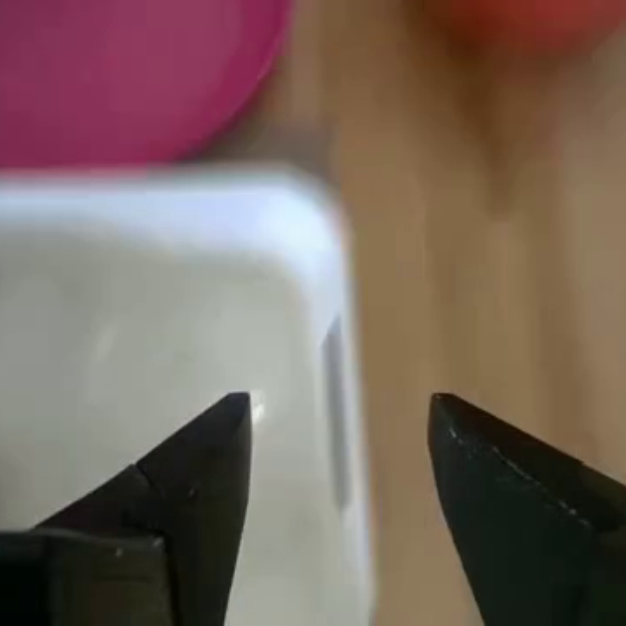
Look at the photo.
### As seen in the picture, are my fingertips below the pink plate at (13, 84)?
Yes.

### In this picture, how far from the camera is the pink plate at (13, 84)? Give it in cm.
About 23.8 cm from the camera.

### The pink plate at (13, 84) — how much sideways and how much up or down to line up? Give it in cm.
The move is 12.9 cm left and 6.8 cm up.

